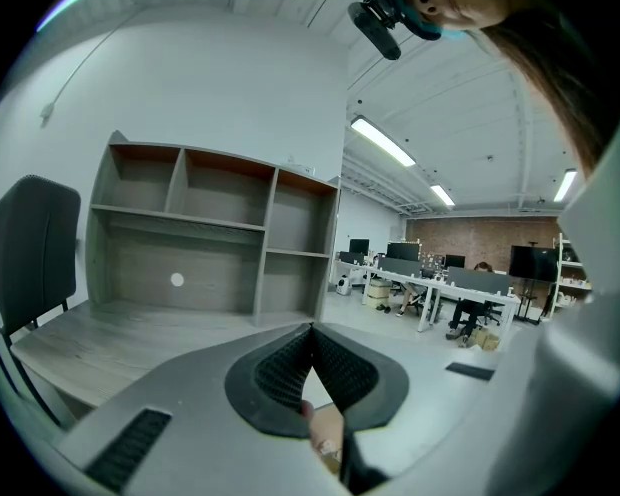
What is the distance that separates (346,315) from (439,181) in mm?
3450

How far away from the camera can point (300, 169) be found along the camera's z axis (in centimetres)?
51.7

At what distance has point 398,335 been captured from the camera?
5.419ft

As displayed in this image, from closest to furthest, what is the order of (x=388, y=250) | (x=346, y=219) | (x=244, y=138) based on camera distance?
(x=244, y=138) → (x=388, y=250) → (x=346, y=219)

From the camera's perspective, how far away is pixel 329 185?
561 millimetres

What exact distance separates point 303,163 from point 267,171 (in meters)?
0.21

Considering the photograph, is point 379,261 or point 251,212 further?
point 379,261

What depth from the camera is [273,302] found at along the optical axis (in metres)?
0.62

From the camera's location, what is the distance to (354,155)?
2488mm

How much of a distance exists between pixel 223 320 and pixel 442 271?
2704mm

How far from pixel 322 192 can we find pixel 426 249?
5052 millimetres

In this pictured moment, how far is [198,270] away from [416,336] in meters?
2.42

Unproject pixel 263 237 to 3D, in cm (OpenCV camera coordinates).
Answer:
(-15.1, -3.4, 47.7)

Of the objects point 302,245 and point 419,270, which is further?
point 419,270

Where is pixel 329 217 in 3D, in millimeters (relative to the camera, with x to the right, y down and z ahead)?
(81, -126, 614)

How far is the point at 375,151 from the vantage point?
226.4 centimetres

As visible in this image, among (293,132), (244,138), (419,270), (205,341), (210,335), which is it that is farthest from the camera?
(419,270)

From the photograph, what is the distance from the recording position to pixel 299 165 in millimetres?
520

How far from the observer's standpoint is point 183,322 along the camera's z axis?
37.6cm

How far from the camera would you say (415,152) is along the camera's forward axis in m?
2.05

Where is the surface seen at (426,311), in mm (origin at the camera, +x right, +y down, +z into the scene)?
(1652, 895, 1743)

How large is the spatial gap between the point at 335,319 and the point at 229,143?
2236mm

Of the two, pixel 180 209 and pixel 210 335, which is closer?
pixel 210 335
